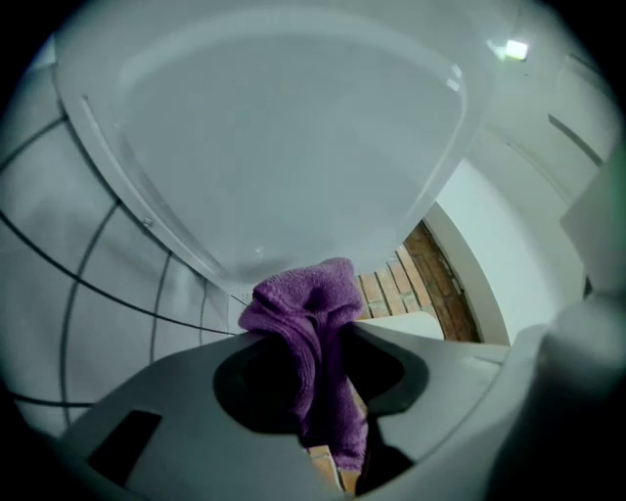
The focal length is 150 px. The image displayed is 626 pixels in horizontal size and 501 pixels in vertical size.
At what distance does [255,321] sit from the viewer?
76 millimetres

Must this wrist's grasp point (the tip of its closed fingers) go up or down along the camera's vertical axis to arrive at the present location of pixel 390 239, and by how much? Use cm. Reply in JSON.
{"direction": "up", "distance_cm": 6.6}

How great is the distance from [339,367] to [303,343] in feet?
0.106

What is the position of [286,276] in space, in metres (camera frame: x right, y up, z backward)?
(-0.017, -0.016, -0.085)

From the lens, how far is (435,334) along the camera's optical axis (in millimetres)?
221

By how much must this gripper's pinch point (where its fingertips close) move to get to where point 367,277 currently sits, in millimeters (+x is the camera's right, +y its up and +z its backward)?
(155, -32, -330)

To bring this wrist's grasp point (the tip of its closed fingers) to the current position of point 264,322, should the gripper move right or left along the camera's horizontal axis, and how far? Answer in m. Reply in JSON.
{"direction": "left", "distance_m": 0.036}

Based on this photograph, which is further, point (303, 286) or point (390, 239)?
point (390, 239)

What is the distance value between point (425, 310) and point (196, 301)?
1.855 ft

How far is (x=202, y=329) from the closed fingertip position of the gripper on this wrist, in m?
0.160

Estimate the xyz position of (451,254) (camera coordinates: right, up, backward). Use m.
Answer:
(0.505, -0.019, -0.431)

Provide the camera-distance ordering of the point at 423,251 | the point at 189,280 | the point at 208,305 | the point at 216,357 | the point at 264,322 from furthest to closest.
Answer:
the point at 423,251 → the point at 208,305 → the point at 189,280 → the point at 264,322 → the point at 216,357

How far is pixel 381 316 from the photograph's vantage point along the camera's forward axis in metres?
0.375

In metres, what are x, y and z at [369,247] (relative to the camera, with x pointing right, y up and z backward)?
(0.065, 0.003, -0.171)

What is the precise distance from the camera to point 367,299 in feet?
1.314

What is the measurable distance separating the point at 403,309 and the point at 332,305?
1.374 feet

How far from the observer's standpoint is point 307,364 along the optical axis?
0.074 metres

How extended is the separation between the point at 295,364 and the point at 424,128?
0.565 ft

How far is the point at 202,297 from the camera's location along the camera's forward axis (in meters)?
0.163

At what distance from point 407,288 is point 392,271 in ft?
0.238

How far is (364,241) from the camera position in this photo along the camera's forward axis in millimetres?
159

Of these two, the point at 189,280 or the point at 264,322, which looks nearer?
the point at 264,322

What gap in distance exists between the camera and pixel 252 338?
66 mm

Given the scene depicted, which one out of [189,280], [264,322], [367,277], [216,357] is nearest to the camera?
[216,357]

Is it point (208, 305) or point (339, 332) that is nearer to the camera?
point (339, 332)

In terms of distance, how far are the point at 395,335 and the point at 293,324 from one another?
5.5 cm

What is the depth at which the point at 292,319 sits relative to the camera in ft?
0.259
